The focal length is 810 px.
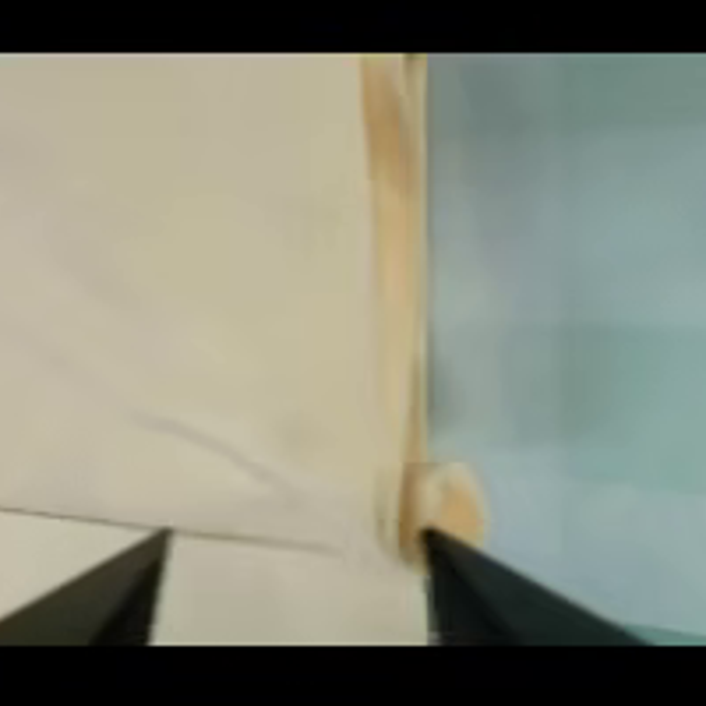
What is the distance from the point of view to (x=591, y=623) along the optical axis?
0.466 feet

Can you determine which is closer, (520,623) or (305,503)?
(520,623)

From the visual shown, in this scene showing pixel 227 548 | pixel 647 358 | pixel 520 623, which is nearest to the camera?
pixel 520 623

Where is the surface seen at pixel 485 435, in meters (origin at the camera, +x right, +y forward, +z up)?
(0.035, 0.219, -0.022)

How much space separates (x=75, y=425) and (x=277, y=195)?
11.4 cm

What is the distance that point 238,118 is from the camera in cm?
20.9

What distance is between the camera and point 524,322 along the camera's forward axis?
0.202 meters

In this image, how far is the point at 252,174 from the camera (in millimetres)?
214

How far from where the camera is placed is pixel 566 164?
0.183 meters

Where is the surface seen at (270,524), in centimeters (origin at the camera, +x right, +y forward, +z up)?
(-2.7, 26.0, -5.6)

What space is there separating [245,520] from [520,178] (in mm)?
142

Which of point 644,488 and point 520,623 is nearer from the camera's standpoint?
point 520,623

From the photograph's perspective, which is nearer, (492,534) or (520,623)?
(520,623)

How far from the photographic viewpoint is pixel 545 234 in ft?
0.628

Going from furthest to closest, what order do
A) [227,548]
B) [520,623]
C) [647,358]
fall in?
[227,548], [647,358], [520,623]

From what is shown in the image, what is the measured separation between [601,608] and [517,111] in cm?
13.7

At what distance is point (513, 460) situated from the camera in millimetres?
219

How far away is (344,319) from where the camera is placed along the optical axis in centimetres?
22.3

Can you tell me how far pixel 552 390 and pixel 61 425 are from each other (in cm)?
16.5

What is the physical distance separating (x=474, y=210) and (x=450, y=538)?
3.04 inches

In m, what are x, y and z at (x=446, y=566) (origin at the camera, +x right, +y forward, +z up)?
(0.020, 0.176, -0.047)

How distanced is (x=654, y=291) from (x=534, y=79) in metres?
0.054

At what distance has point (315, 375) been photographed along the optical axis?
0.766 ft
